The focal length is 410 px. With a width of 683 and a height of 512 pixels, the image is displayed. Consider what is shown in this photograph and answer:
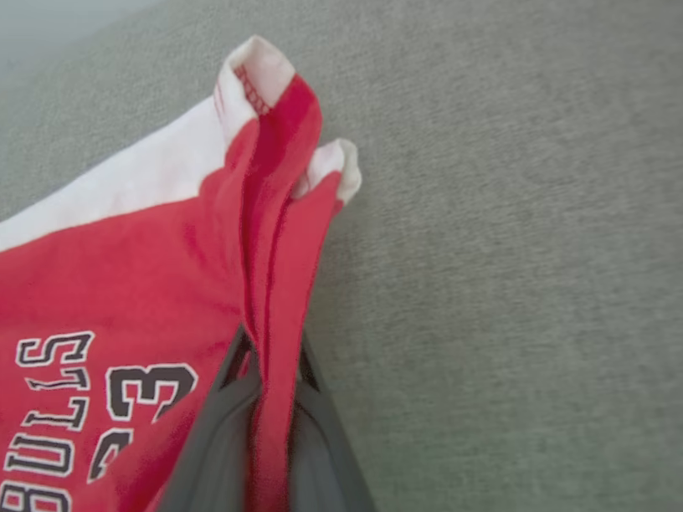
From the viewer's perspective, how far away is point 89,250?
0.513 feet

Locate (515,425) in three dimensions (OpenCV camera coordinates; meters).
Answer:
(0.049, 0.049, 0.126)

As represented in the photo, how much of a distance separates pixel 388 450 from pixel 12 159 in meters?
0.248

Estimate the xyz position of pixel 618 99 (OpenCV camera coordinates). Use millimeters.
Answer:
(94, -54, 157)

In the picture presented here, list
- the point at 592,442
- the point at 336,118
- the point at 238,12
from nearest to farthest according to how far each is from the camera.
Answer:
the point at 592,442, the point at 336,118, the point at 238,12

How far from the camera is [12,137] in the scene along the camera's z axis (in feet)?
0.718

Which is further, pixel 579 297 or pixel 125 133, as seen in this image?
pixel 125 133

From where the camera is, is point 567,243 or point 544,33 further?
point 544,33

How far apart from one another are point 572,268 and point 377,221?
2.42 inches

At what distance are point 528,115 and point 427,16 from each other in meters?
0.066

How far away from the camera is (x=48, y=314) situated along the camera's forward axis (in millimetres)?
155

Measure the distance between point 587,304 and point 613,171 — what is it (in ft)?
0.151

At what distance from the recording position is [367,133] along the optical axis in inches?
6.52

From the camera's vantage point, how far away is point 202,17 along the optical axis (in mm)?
216

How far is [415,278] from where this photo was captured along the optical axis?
0.143 meters

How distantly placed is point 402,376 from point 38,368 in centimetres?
14.1

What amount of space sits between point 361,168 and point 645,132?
93mm

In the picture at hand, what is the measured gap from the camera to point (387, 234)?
0.149 meters

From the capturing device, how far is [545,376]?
129mm

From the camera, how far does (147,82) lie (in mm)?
206

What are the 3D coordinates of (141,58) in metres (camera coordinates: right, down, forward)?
(-0.111, -0.111, 0.216)

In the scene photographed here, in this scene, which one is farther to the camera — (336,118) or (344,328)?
(336,118)

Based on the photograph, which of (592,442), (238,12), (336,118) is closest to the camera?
(592,442)
